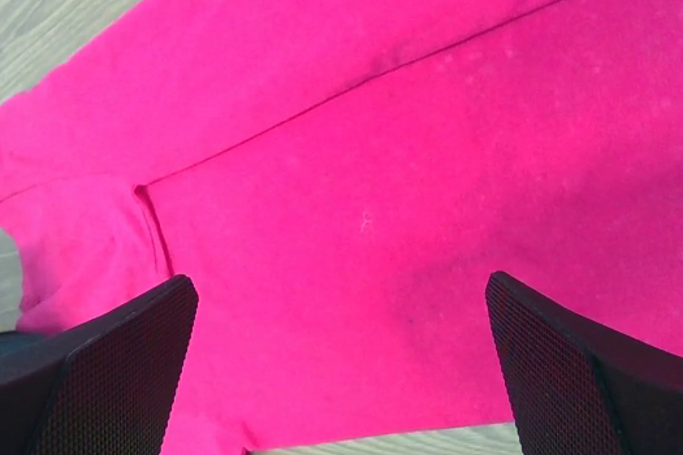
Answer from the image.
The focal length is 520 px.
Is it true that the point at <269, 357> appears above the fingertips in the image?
no
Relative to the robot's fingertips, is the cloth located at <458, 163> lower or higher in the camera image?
higher
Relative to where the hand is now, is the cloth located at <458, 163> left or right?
right
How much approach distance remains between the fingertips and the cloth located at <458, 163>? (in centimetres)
approximately 11.1cm
